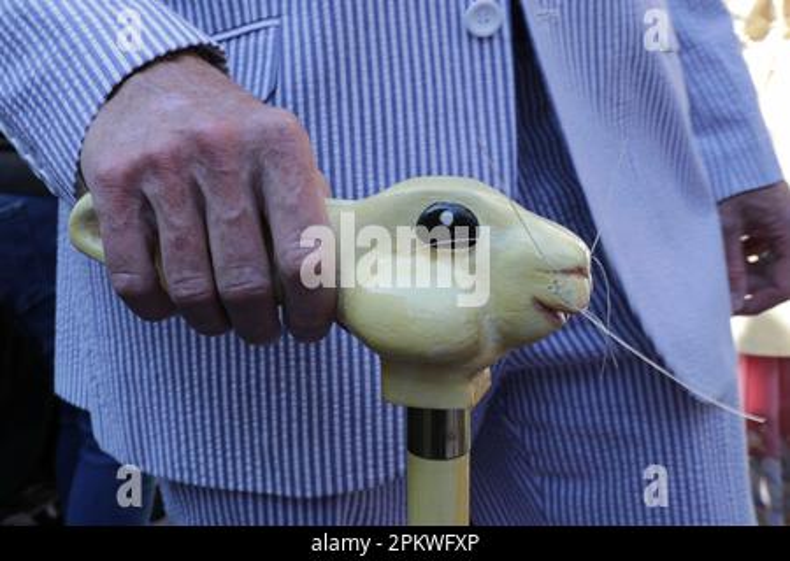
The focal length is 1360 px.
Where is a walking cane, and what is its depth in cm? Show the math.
Pixel: (439, 311)
Opposite edges: (341, 202), (488, 384)
Size in pixels = √((488 - 341)² + (384 - 202)²) = 234 px
True size ≈ 7.8 cm
Depth = focal length · true size / size in pixels = 1360 · 7.8 / 234 = 45.3 cm
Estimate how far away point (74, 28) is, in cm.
49.5
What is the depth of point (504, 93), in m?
0.579
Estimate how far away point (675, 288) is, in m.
0.637
